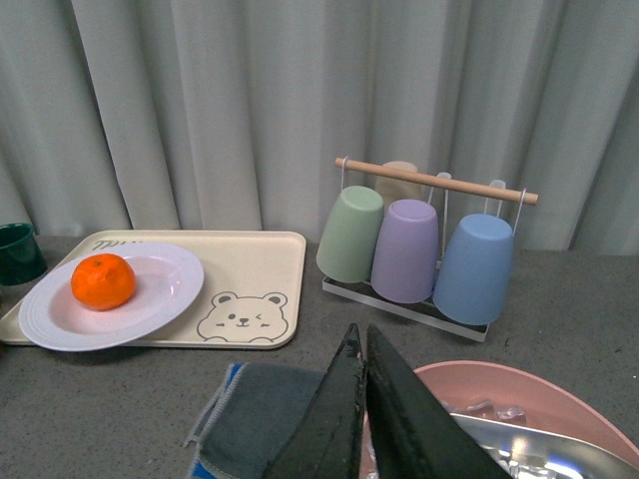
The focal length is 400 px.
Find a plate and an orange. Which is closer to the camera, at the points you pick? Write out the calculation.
Plate: pixel (170, 273), depth ≈ 58.5 cm
Orange: pixel (103, 279), depth ≈ 50.1 cm
Compare the depths: 50.1 < 58.5
Closer to the camera: orange
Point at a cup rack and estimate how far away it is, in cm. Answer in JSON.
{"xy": [424, 311], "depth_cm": 50.8}
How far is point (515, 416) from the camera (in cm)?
30.8
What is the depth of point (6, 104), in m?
0.598
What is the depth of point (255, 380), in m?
0.408
